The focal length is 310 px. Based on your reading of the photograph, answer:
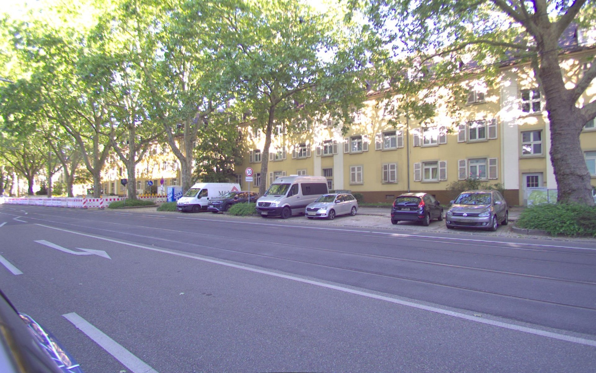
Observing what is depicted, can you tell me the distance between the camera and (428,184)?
26004mm

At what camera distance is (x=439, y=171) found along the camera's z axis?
25.4 m

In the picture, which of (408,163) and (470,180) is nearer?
(470,180)

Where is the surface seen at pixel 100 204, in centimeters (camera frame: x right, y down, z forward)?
(-2058, 201, 3306)

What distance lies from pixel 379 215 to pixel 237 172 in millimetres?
25533

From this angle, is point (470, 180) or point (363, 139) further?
point (363, 139)

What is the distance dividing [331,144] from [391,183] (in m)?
7.60

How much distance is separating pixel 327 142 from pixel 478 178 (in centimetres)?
1458

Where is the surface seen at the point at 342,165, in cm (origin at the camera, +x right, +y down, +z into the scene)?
(491, -195, 3116)

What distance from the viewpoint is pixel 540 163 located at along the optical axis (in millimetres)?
21319

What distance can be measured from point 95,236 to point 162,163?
4420 centimetres

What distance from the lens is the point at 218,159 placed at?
43.5 meters

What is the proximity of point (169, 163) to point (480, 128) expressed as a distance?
44.1 m

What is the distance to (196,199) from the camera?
2436cm

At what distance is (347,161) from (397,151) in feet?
16.5

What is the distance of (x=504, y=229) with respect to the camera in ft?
41.4

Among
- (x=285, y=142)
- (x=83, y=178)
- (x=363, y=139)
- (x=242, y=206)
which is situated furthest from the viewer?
(x=83, y=178)

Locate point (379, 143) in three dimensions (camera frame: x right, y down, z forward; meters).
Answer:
(7.97, -3.78, 28.79)

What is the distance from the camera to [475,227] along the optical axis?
468 inches

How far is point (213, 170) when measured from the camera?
38.7 m

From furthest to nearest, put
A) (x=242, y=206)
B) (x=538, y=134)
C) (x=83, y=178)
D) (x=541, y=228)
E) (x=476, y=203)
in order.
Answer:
(x=83, y=178), (x=538, y=134), (x=242, y=206), (x=476, y=203), (x=541, y=228)

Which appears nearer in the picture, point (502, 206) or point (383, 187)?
point (502, 206)

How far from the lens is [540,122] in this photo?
21.4 metres
